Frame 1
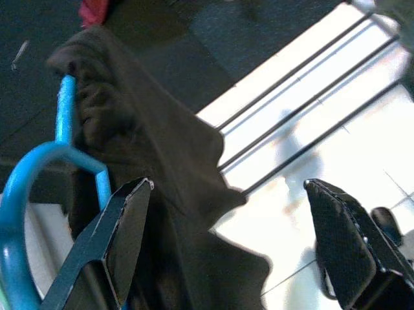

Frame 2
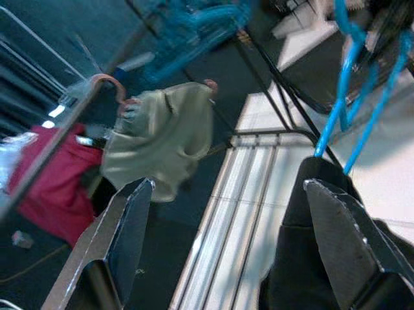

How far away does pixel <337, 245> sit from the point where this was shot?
8.5 centimeters
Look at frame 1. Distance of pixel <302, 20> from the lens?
89.2 centimeters
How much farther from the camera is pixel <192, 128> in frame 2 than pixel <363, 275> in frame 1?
53.3 centimeters
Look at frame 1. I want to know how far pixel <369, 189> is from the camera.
75.3 centimeters
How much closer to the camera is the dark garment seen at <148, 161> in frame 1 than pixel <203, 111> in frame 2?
45.7 centimeters
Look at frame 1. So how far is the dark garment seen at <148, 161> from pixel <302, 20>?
94.1 centimeters
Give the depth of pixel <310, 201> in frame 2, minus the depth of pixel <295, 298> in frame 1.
-63.0 centimeters
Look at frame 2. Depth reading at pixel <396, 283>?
6.4 centimeters
